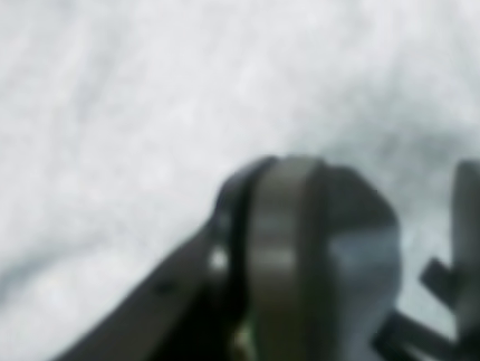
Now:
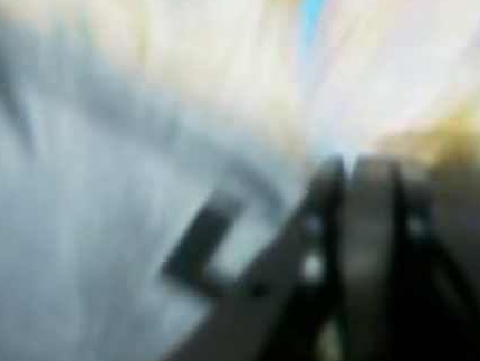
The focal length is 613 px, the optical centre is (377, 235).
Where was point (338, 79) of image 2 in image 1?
out of view
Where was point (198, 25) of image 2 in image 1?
out of view
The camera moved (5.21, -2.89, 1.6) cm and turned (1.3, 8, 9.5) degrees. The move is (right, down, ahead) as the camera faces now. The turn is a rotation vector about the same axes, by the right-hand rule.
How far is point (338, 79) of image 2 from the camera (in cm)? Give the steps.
Match in image 1: out of view, so can't triangulate
Estimated depth ~ 12.9 cm
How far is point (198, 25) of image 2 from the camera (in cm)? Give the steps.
Match in image 1: out of view, so can't triangulate
Estimated depth ~ 13.1 cm
